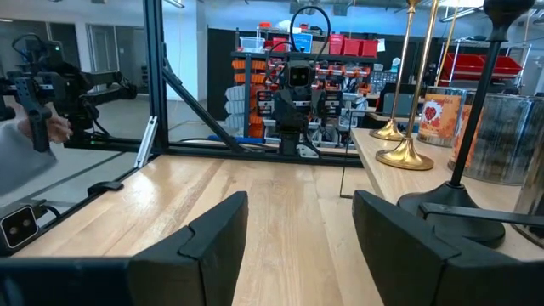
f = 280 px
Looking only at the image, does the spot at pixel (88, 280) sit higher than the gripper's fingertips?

no

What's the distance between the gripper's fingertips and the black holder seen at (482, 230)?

0.149 m

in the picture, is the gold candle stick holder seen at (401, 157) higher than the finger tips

yes

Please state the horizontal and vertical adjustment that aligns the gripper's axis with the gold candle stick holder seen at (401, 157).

right 0.141 m, down 0.061 m

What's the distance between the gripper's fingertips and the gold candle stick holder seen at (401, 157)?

0.259 m

